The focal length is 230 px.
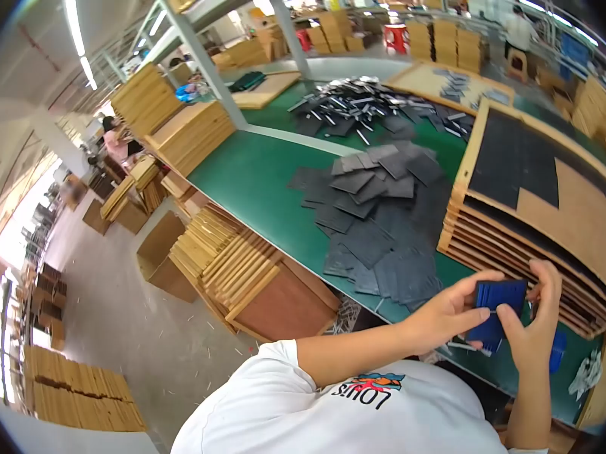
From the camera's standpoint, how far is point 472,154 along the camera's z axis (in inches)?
10.39

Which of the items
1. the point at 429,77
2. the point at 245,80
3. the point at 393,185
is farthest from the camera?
the point at 245,80

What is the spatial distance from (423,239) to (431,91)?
1.969 ft

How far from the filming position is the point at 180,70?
171.2 cm

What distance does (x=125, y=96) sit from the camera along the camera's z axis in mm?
721

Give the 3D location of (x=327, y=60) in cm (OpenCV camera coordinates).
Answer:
(13.9, -94.8, 107.4)

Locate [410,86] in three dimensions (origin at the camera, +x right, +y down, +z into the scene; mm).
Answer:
(389, -513, 670)

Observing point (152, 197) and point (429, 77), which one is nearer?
point (429, 77)

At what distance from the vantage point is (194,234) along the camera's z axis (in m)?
0.983

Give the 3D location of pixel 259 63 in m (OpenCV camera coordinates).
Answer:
(-0.489, -1.856, 2.127)

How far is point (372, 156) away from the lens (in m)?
0.544

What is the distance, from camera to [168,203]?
2.009 metres

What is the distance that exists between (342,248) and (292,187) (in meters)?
0.231

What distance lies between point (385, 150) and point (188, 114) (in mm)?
805

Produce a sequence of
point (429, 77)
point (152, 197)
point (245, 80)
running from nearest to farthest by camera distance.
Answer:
point (429, 77) → point (245, 80) → point (152, 197)

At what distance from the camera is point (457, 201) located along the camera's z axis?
10.74 inches

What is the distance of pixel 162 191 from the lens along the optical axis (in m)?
2.076

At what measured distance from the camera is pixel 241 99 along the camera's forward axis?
104.6 centimetres

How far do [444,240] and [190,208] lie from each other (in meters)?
1.548

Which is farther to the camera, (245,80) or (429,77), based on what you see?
(245,80)

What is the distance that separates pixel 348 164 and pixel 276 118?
0.418m

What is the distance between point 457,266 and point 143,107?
1328 mm
